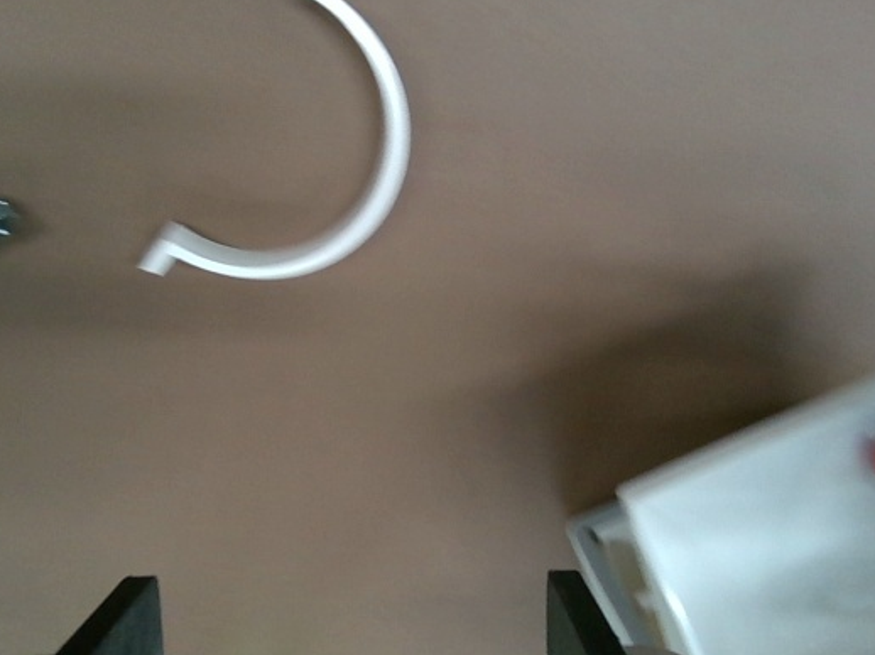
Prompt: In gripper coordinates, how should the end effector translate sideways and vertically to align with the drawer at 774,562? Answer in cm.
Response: 24.4cm right; 9.8cm down

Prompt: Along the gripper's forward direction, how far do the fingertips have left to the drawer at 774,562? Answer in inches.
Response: 9.2in

